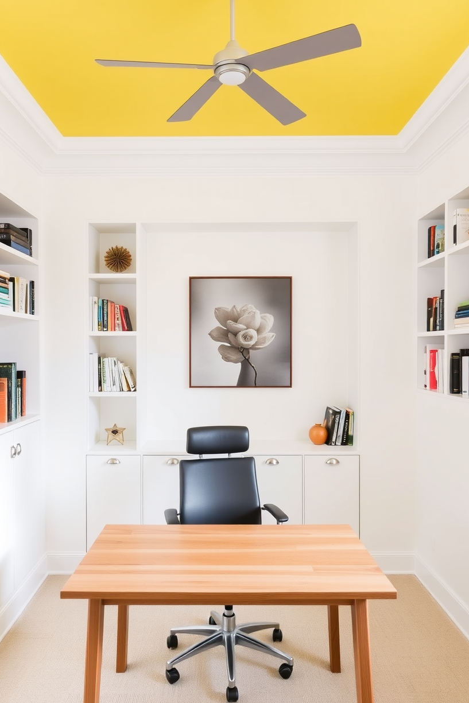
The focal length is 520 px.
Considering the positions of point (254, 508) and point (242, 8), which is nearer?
point (242, 8)

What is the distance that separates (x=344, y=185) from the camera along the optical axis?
3.56 m

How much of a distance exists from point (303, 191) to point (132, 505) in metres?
2.43

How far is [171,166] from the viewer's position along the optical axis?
11.5ft

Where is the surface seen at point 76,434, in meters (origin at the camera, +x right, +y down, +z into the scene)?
(-1.08, 0.57, 3.51)

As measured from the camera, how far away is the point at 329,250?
389 centimetres

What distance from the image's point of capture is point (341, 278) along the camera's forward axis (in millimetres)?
3894

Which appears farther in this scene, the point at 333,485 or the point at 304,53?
the point at 333,485

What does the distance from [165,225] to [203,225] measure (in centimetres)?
27

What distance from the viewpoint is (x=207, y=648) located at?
2.41m

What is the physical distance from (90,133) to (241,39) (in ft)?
4.53

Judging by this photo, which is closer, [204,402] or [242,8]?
[242,8]

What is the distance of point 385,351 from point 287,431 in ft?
3.08

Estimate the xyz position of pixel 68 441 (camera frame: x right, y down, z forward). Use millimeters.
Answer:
(-1134, 613, 3508)

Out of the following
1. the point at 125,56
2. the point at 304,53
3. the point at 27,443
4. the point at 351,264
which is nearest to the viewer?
the point at 304,53

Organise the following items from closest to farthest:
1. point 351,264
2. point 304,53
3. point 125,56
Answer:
1. point 304,53
2. point 125,56
3. point 351,264

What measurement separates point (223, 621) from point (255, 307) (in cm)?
216

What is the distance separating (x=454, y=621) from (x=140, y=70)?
3347 millimetres

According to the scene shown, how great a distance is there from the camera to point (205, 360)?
3861 mm

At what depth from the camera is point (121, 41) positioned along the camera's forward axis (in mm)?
2321

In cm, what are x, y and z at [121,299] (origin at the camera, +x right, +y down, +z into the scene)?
(-84, -39, 387)

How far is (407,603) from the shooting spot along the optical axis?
10.2 ft

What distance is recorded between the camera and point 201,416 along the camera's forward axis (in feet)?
12.8
